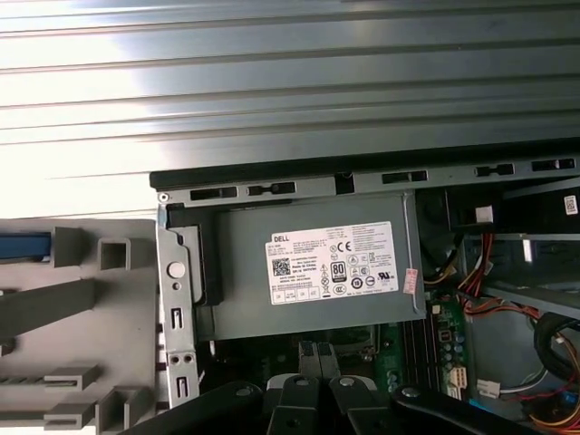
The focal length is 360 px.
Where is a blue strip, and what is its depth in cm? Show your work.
Pixel: (23, 246)
Edge pixels: (25, 234), (25, 260)
Apparent size = 260 − 234 = 26 px
Physical size ≈ 2.3 cm
Distance = focal length × physical size ÷ apparent size = 360 × 2.3 ÷ 26 = 31.8 cm
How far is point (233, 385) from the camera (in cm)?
10.9
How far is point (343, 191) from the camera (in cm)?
21.0
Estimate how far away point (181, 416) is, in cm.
9.2
